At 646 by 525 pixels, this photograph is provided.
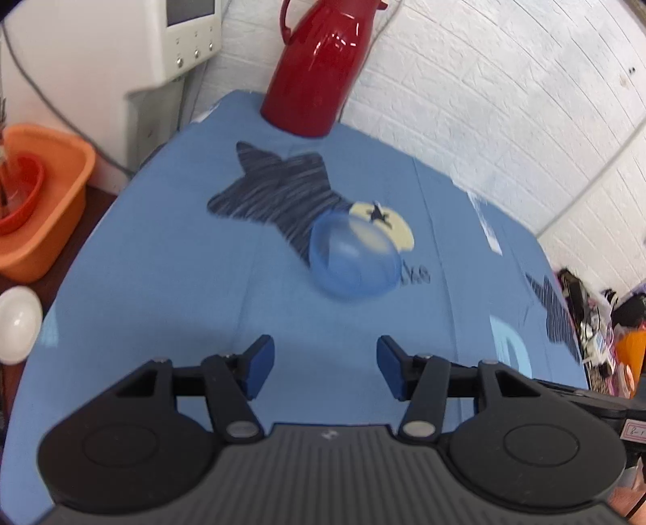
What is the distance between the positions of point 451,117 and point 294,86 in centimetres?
33.9

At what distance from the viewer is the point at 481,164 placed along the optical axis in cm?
62.5

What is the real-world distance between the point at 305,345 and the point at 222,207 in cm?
17.8

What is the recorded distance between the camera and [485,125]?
548 millimetres

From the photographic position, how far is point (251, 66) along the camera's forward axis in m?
0.487

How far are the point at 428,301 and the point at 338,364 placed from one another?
0.533 feet

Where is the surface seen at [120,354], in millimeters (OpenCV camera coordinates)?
(-170, 68, 189)

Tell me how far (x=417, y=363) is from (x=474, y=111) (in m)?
0.620

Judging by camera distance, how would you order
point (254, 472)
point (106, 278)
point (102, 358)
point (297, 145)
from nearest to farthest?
point (254, 472) < point (102, 358) < point (106, 278) < point (297, 145)

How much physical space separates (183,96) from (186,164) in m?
0.339

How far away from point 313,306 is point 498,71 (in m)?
0.584

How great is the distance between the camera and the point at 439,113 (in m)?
0.546

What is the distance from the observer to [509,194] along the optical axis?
0.674 m

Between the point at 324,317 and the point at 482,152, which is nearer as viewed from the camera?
the point at 324,317

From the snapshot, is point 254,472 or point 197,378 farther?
point 197,378

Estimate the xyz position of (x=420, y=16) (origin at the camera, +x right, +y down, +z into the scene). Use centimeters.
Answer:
(16.0, -46.3, 39.1)

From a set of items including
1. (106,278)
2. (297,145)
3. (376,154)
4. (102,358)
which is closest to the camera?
(102,358)

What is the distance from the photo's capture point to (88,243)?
22.1 centimetres

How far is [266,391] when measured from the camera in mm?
229

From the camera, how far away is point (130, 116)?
1.161ft

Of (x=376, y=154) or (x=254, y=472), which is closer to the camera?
(x=254, y=472)

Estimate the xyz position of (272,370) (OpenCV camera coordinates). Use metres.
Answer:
(-0.051, 0.086, 0.242)

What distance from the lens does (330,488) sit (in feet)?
0.141
